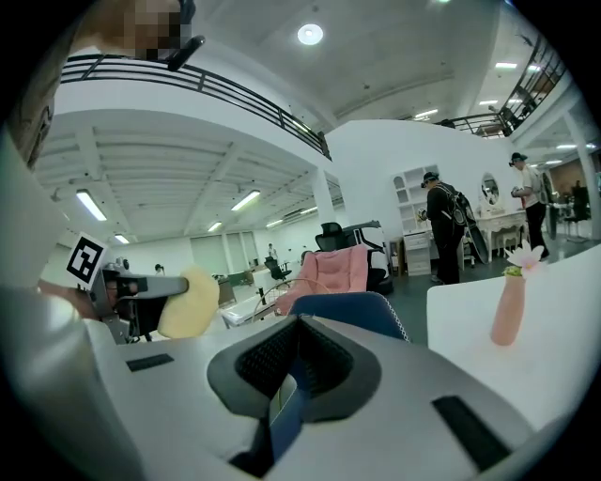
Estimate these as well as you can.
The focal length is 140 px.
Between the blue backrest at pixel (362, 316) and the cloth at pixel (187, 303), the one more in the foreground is the cloth.
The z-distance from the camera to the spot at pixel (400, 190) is 228 centimetres.
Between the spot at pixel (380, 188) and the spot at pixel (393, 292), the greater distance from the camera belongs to the spot at pixel (380, 188).
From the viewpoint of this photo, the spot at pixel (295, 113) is 434 centimetres away.
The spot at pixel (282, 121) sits 213 centimetres from the camera.
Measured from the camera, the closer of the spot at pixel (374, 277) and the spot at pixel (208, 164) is the spot at pixel (374, 277).
